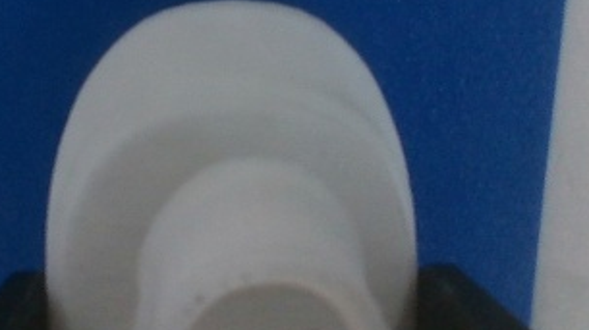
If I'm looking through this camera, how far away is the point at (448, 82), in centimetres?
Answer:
It's 12.8 cm away.
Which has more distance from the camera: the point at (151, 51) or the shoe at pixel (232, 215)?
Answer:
The more distant is the point at (151, 51).
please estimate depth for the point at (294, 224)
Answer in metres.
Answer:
I'd say 0.097 m.
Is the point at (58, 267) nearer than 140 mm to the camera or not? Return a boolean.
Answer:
true
